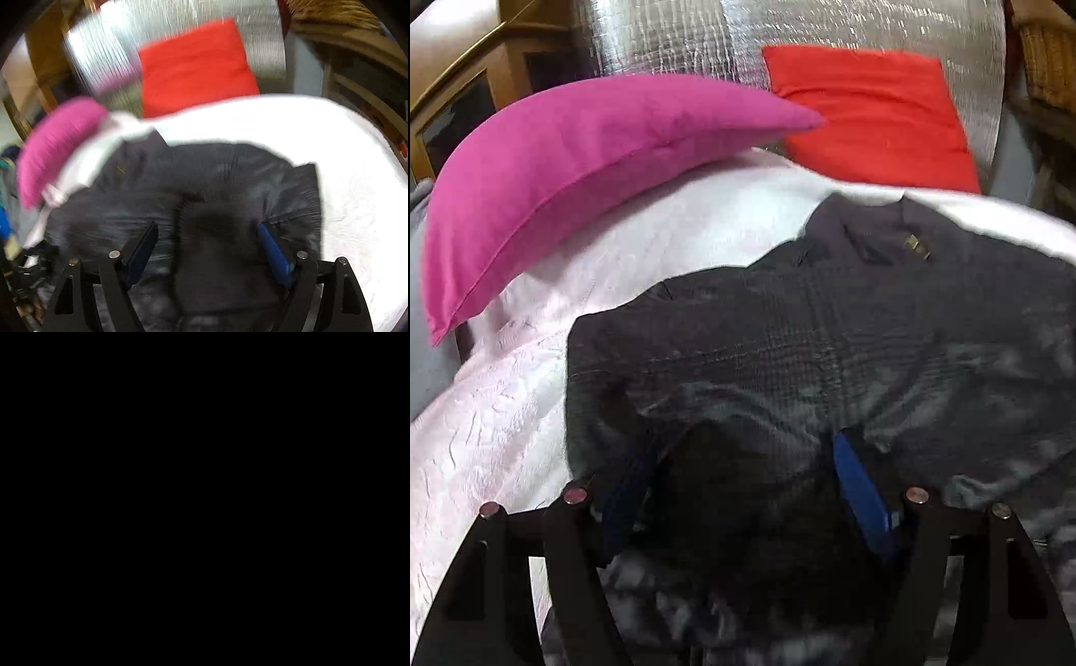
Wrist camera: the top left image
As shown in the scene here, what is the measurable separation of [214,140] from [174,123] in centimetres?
12.9

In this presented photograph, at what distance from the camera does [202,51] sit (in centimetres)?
40.2

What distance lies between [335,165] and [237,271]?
0.202 m

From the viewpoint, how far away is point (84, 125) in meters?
0.280

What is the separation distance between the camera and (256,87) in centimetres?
44.4

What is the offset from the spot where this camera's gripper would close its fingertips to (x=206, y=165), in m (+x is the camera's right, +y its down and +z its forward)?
(-0.001, -0.054, 0.063)

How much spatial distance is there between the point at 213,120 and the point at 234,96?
0.601ft

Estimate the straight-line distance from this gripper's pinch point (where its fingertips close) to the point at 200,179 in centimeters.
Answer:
6.4

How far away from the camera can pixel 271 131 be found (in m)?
0.254

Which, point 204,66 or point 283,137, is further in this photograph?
point 204,66

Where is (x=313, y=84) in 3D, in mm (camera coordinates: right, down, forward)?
(542, -484, 551)

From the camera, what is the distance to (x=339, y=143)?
0.198m

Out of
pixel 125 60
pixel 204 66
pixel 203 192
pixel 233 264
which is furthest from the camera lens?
pixel 125 60

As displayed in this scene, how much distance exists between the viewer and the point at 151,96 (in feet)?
1.492

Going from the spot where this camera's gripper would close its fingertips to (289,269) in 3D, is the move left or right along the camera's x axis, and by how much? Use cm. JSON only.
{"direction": "right", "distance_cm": 4.0}

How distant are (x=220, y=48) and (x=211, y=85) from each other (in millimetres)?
159

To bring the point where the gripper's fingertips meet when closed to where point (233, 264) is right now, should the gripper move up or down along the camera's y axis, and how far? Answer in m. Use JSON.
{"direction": "down", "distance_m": 0.027}

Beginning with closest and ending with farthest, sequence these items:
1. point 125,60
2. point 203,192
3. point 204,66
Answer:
point 203,192
point 204,66
point 125,60

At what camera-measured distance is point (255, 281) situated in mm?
91

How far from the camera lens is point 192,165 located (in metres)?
0.200

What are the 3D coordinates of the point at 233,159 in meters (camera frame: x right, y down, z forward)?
(0.032, -0.023, 0.182)

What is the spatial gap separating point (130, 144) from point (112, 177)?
85 millimetres

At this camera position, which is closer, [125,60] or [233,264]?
[233,264]

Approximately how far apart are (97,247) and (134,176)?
0.121m

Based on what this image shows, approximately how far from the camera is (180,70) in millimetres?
423

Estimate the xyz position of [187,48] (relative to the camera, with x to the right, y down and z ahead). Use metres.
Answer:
(-0.067, -0.460, 0.408)
